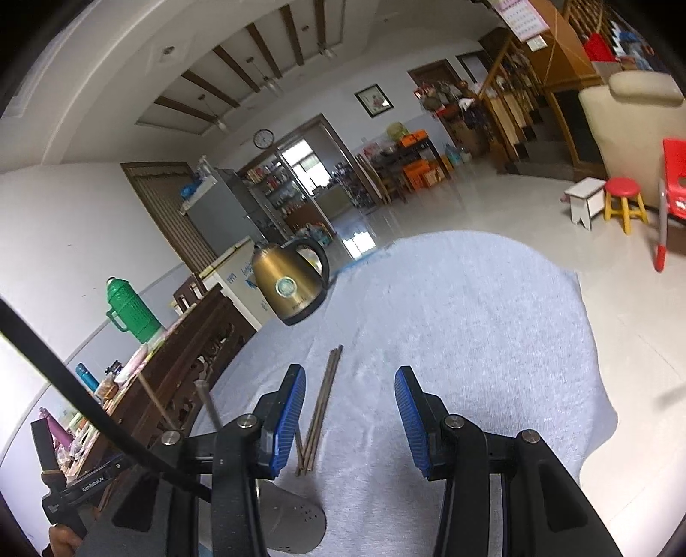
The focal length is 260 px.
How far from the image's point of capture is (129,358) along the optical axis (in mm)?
1256

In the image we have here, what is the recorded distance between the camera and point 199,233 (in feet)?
8.852

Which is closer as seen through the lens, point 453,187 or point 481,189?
point 481,189

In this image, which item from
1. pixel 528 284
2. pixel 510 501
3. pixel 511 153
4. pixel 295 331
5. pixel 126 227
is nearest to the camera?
pixel 510 501

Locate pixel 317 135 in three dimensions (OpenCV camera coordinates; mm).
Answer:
(-510, -2897, 3895)

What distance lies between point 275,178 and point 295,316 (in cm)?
425.9

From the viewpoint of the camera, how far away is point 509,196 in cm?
192.6

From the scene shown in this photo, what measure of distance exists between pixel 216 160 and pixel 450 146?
4.111 meters

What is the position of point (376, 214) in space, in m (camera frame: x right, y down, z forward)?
(0.468, -1.388, 3.978)

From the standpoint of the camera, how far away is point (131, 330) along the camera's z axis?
30.72 inches

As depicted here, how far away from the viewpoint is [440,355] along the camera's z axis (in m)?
0.323

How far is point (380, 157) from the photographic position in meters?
3.577

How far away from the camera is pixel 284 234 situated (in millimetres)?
3555

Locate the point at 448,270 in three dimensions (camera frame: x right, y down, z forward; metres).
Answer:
(0.192, -0.061, 0.471)

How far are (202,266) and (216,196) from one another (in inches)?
31.84

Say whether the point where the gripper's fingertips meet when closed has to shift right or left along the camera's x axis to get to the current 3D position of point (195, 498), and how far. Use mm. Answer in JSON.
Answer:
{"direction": "left", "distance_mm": 48}

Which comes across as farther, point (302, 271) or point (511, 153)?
point (511, 153)

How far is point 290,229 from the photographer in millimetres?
4195

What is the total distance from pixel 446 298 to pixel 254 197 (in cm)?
345.0

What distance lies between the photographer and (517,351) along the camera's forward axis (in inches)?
9.86

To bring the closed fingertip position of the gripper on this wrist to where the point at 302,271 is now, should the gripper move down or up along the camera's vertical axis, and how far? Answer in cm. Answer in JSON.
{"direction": "up", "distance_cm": 12.0}

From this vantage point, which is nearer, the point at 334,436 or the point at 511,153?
the point at 334,436

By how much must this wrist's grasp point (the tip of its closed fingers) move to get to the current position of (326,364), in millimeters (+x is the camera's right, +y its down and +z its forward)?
(-36, 74, 328)

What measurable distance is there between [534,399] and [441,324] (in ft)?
0.623

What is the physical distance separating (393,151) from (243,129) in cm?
258.9

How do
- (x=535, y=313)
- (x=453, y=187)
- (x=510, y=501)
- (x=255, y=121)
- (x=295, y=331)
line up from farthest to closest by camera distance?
(x=255, y=121)
(x=453, y=187)
(x=295, y=331)
(x=535, y=313)
(x=510, y=501)

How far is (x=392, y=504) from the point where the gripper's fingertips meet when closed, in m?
0.176
